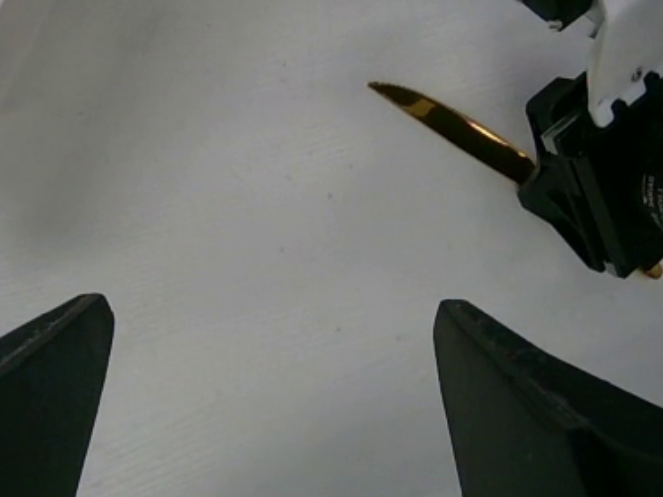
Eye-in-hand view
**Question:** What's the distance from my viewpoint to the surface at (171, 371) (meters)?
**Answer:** roughly 0.359 meters

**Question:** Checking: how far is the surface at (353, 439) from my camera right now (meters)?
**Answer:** roughly 0.389 meters

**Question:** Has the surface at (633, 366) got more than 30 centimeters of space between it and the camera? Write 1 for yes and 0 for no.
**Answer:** 1

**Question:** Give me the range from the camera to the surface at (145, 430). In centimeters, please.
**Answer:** roughly 35.6 centimeters

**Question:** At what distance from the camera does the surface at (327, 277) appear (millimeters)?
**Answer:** roughly 381 millimeters

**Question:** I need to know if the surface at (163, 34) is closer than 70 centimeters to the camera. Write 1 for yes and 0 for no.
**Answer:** 1

